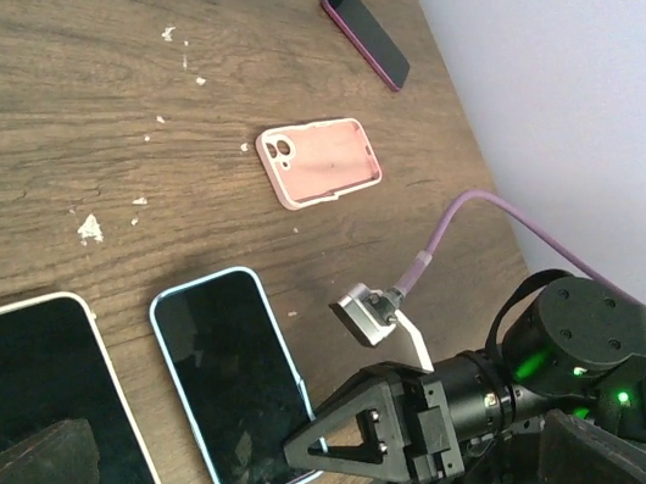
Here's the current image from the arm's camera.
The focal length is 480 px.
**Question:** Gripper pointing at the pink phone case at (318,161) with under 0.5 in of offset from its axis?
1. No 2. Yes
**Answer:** 1

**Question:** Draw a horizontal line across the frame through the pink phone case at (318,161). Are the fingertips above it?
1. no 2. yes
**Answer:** 1

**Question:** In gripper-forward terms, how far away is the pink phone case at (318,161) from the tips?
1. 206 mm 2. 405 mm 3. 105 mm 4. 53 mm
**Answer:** 2

